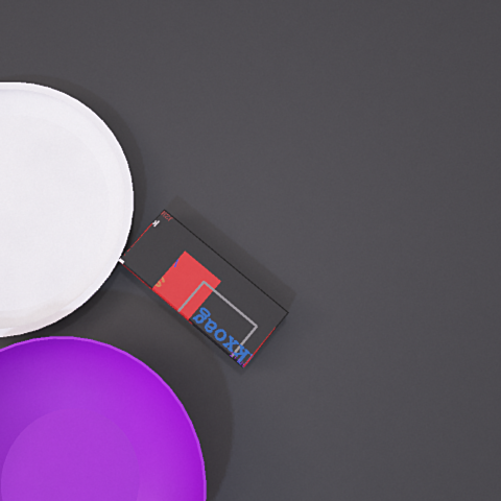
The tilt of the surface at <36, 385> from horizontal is 32 degrees.
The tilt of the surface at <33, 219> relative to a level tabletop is 0 degrees.
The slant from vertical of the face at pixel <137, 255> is 90 degrees.
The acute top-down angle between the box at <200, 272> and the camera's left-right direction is 40 degrees.
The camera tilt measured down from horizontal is 78 degrees.
